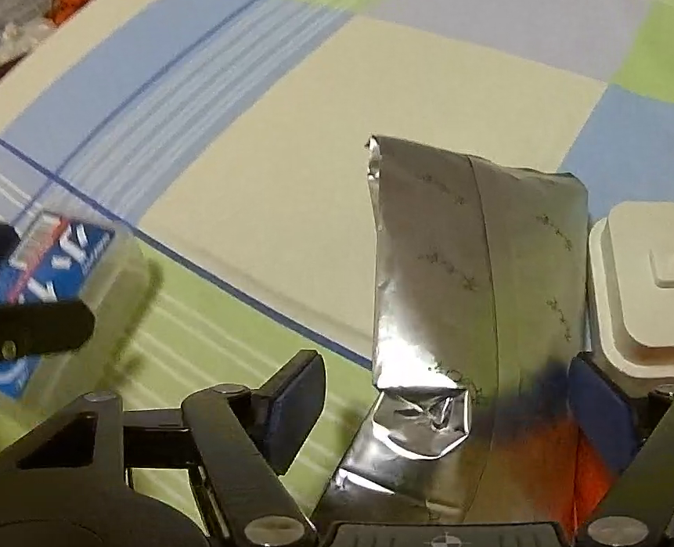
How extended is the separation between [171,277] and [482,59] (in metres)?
0.177

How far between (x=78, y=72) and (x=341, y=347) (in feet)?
0.832

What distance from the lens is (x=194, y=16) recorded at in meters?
0.335

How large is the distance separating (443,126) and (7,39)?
88.5 centimetres

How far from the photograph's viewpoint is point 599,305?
0.170m

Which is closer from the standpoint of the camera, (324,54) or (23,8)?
(324,54)

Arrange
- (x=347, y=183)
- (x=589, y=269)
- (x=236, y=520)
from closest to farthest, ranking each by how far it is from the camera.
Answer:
(x=236, y=520)
(x=589, y=269)
(x=347, y=183)

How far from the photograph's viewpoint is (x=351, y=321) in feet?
0.671

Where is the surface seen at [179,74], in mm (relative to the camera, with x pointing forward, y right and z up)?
(302, -89, 106)

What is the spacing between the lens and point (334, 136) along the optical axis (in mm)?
255

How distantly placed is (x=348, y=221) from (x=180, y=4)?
0.223 m

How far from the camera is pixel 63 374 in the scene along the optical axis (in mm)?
189

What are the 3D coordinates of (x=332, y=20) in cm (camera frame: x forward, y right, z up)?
(30.6, -0.6, 13.9)

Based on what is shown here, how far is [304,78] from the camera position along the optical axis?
0.922 feet

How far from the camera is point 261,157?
256mm

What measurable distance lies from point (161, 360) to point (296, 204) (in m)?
0.082

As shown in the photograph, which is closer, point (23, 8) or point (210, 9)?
point (210, 9)

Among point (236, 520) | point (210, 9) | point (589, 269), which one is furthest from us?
point (210, 9)

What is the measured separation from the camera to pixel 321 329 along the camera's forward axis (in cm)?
20.5

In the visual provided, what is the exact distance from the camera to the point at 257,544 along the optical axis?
5.8cm

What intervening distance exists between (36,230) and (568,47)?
262mm

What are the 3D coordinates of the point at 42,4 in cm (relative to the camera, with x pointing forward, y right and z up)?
(86.2, -54.1, 44.8)

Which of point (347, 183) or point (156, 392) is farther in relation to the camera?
point (347, 183)
